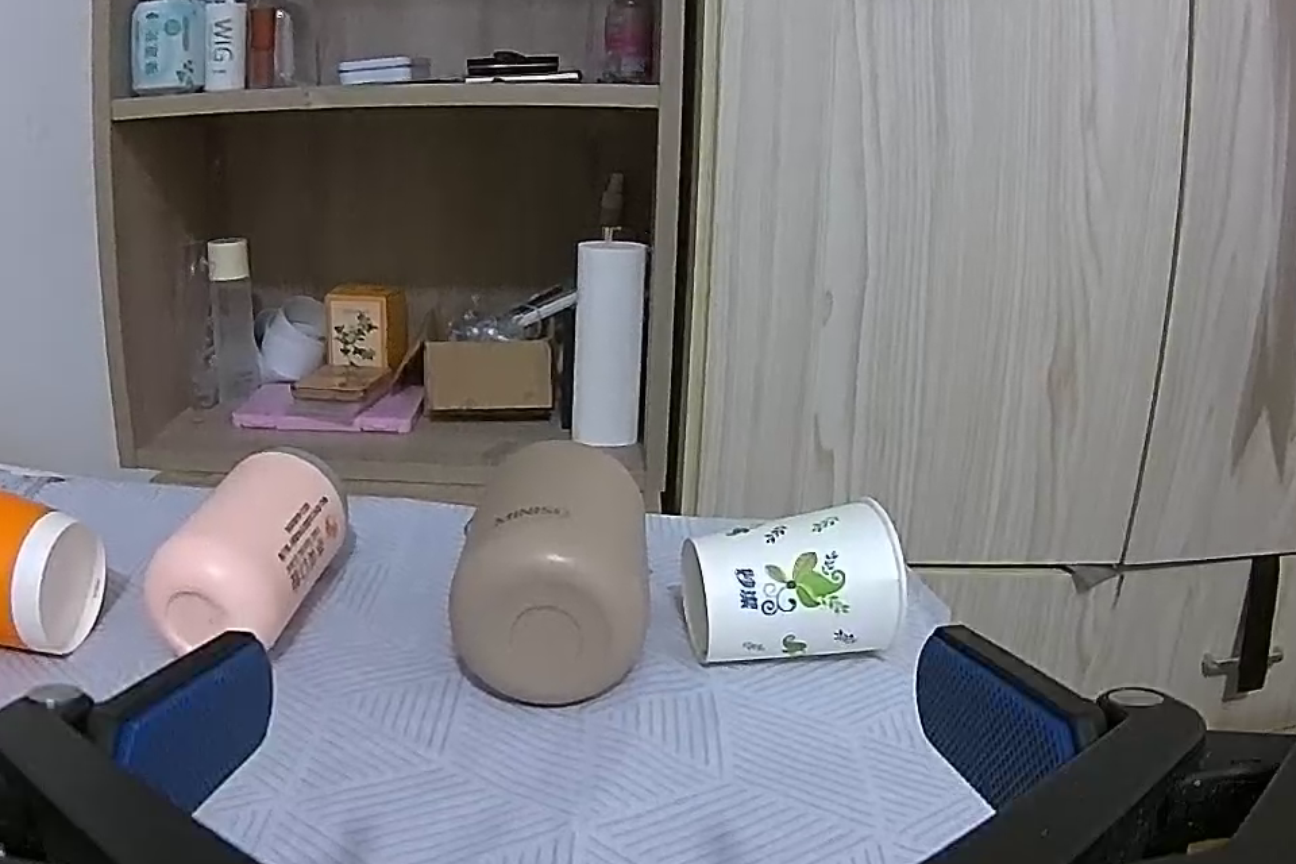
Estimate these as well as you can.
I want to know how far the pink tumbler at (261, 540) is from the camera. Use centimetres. 38.2 cm
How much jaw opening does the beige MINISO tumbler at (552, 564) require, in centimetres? 6.9 cm
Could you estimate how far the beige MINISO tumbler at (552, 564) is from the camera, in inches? 13.7 in
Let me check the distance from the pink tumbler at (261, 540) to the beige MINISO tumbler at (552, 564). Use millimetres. 122 mm
